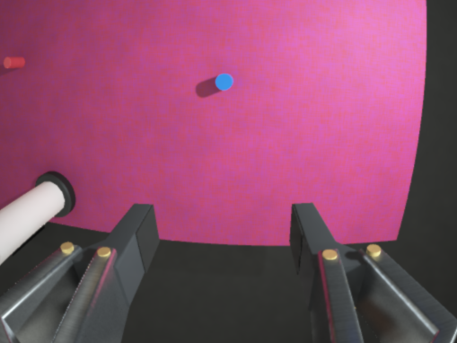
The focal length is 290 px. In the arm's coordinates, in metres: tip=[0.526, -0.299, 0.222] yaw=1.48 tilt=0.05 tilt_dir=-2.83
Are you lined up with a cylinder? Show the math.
Cylinder: pixel (224, 81)
Where the gripper would land: (240, 114)
Offset right in the image ≈ -0.021 m
Offset up in the image ≈ 0.051 m
Image right, in the arm's axes = (cos(yaw), sin(yaw)) = (cos(1.48), sin(1.48)) = (0.091, 0.996)
Image up, in the arm's axes = (-sin(yaw), cos(yaw)) = (-0.996, 0.091)
Move = offset right × image right + offset up × image up = -0.021 × (0.091, 0.996) + 0.051 × (-0.996, 0.091) = (-0.053, -0.016) m
New position = tip + move = (0.526, -0.299) + (-0.053, -0.016) = (0.473, -0.315) m
Length of the move = √((-0.053)² + (-0.016)²) = 0.055 m
Lined up (within 0.02 m)? 0.055 ≥ 0.02, so no
